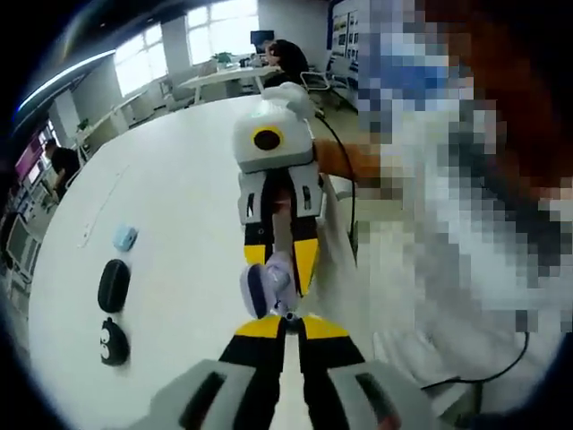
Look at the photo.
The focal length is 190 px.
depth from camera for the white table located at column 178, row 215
28.3 cm.
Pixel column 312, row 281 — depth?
22.3 cm.
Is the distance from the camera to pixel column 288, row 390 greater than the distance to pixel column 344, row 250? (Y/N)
N.
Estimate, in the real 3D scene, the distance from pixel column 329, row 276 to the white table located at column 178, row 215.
26.0 cm.
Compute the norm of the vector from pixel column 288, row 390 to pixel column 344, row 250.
19.0 cm.
